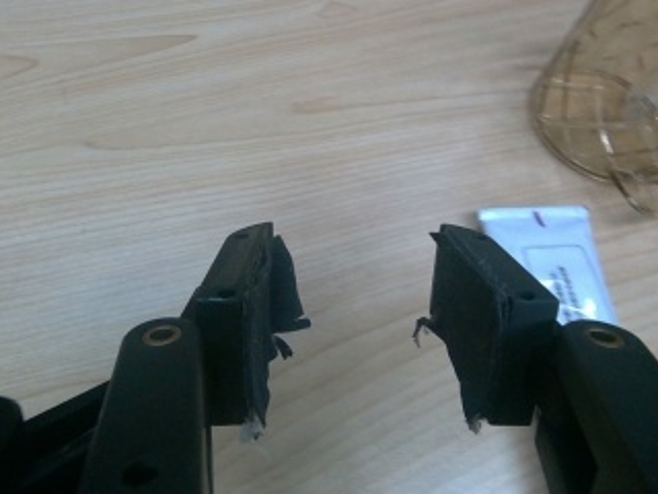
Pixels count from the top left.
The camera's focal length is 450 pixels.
Quick check: how far is the spot at (379, 363) from the spot at (17, 243) (centimeters)?
Answer: 14.3 centimeters
Which is the more faraway one, the cup or the spot at (432, 31)?
Answer: the spot at (432, 31)
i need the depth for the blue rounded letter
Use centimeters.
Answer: No blue rounded letter in view, so I can't say.
